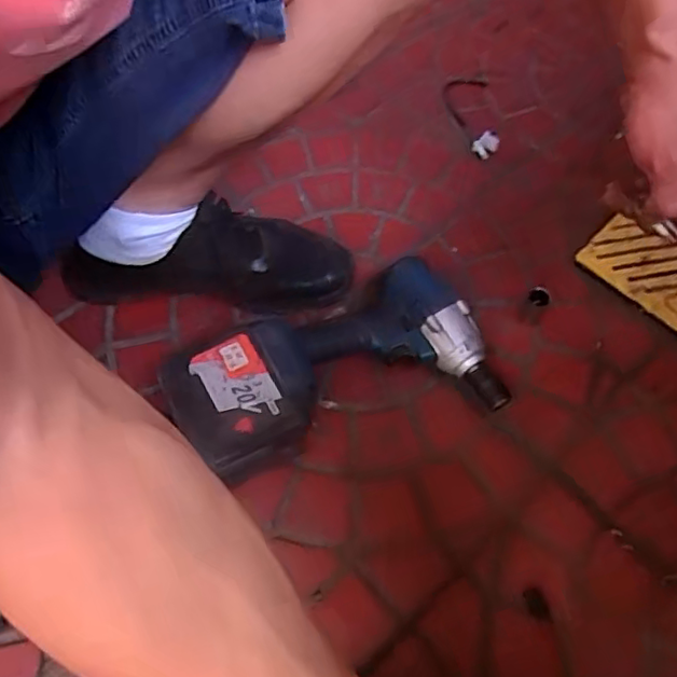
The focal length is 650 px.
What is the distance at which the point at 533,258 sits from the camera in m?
0.694

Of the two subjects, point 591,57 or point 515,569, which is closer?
point 515,569

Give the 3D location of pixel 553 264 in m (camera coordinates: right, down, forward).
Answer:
(0.229, -0.079, 0.690)

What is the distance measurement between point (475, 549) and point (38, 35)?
0.479m

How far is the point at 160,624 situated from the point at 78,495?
2.49 inches

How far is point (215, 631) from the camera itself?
273mm

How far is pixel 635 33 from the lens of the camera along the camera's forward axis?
449 millimetres

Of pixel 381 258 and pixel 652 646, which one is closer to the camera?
pixel 652 646

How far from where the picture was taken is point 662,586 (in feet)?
1.728

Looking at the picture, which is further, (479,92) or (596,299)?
(479,92)

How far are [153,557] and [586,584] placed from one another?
0.394 m

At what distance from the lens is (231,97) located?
1.371 ft

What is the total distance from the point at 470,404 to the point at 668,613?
22.8 cm

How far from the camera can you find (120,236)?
55.7 cm

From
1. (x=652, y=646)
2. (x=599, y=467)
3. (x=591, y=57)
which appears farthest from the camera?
(x=591, y=57)

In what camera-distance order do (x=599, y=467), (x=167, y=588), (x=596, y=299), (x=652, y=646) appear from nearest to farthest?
(x=167, y=588)
(x=652, y=646)
(x=599, y=467)
(x=596, y=299)

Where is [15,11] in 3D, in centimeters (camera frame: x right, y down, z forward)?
(-11.9, -12.0, 23.8)

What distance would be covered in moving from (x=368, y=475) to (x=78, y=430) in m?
0.343

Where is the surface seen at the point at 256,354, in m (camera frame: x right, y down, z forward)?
(-0.069, 0.013, 0.544)

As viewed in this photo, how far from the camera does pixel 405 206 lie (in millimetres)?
738

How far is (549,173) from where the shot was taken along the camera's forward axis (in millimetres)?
767

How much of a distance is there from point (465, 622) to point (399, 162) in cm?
50.9

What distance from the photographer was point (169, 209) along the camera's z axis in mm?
562
